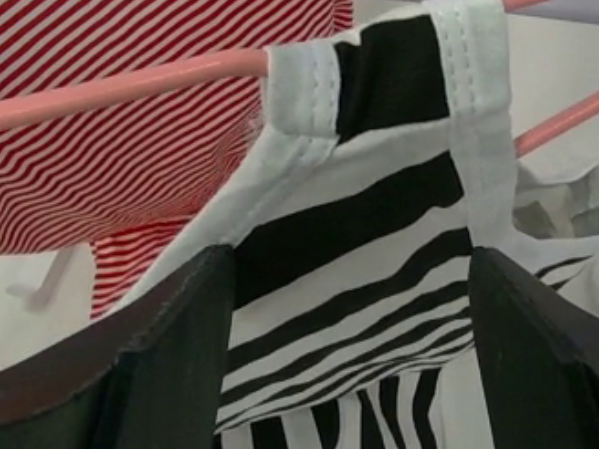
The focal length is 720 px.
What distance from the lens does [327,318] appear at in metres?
0.20

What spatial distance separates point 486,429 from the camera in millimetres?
522

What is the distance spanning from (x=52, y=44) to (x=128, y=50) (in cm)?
5.2

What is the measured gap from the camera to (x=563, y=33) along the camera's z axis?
2.108 ft

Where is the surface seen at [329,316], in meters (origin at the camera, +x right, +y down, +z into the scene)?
(0.008, 0.025, 0.197)

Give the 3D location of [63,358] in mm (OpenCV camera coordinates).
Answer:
(-29, 16, 91)

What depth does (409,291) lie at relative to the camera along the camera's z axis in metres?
0.19

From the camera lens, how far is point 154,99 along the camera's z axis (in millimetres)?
497

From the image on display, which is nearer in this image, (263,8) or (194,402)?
(194,402)

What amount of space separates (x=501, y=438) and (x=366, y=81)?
6.4cm

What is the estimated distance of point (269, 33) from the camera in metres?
0.50

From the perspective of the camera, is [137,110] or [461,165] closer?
[461,165]

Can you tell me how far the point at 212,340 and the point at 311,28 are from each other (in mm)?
428

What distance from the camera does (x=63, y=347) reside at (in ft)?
0.31

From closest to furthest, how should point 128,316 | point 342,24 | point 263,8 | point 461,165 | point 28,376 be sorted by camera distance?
1. point 28,376
2. point 128,316
3. point 461,165
4. point 263,8
5. point 342,24

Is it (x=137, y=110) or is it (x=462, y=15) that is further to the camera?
(x=137, y=110)

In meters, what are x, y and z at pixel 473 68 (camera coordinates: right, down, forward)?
(0.029, -0.026, 0.117)

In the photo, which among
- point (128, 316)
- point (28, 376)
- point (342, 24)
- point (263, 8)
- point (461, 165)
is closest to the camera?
point (28, 376)

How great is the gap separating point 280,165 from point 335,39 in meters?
0.03

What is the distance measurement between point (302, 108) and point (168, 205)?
1.626 ft

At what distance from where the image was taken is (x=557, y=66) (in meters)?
0.63

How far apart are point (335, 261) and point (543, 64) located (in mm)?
538

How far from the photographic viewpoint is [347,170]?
132 mm
